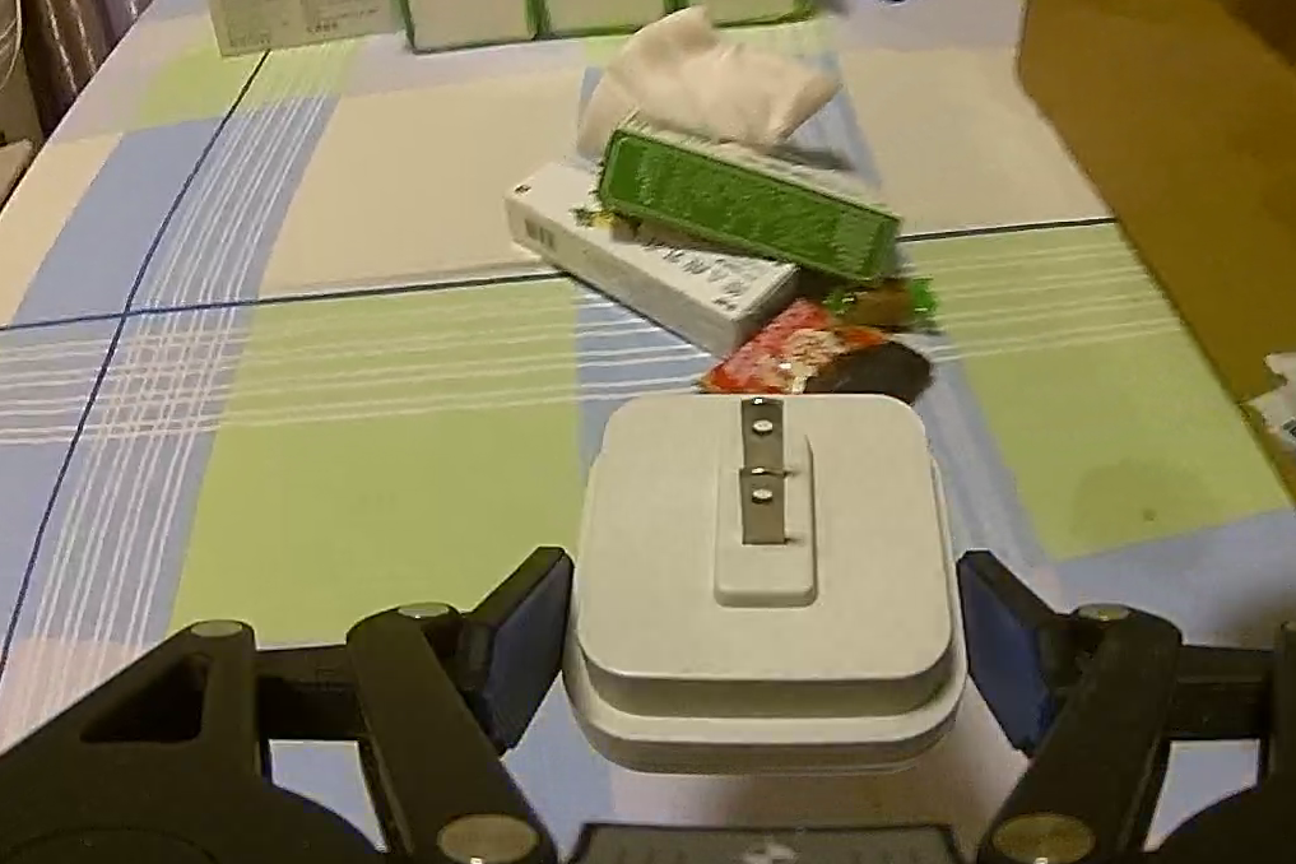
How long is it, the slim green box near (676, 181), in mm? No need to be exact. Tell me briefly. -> Around 115 mm, longest side.
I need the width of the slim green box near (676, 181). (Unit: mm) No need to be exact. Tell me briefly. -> Around 37 mm, I'd say.
